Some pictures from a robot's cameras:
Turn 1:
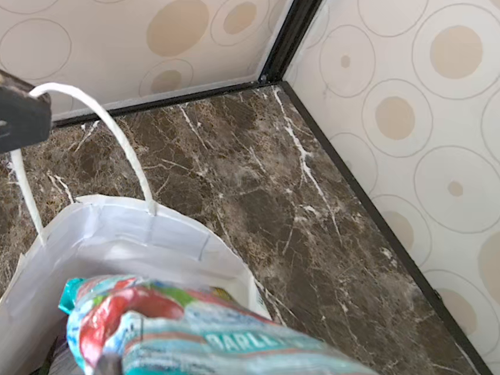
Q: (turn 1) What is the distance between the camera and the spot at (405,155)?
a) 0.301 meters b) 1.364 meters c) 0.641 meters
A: c) 0.641 meters
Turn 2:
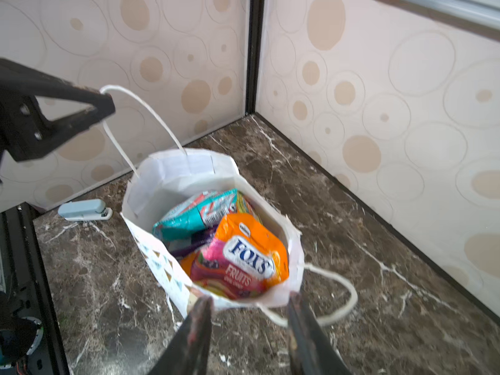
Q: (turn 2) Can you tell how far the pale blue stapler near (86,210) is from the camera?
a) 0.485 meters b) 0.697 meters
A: a) 0.485 meters
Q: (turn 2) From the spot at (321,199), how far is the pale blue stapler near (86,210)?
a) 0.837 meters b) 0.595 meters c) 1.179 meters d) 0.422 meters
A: b) 0.595 meters
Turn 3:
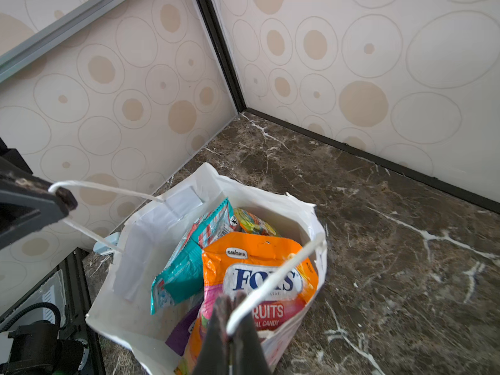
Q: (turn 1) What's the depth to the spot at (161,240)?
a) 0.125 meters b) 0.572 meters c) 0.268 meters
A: c) 0.268 meters
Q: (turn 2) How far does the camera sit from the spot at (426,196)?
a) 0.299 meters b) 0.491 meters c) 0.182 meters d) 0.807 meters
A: b) 0.491 meters
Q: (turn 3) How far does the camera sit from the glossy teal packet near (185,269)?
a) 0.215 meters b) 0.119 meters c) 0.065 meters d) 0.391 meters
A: a) 0.215 meters
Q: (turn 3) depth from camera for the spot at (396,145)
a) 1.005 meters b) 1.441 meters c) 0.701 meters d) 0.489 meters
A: d) 0.489 meters
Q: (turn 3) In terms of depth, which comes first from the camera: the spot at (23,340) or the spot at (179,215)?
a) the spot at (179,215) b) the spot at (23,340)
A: a) the spot at (179,215)
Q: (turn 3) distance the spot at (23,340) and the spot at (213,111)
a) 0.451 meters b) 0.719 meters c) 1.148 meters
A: b) 0.719 meters
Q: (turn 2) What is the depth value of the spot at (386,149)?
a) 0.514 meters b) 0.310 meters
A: a) 0.514 meters
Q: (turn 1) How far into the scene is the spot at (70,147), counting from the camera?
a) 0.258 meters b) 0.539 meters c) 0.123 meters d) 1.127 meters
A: b) 0.539 meters
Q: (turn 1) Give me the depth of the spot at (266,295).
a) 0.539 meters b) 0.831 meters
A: a) 0.539 meters
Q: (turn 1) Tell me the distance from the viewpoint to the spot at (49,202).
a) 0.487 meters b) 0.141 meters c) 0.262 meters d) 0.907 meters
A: a) 0.487 meters
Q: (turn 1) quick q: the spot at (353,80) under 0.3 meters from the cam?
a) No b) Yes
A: a) No
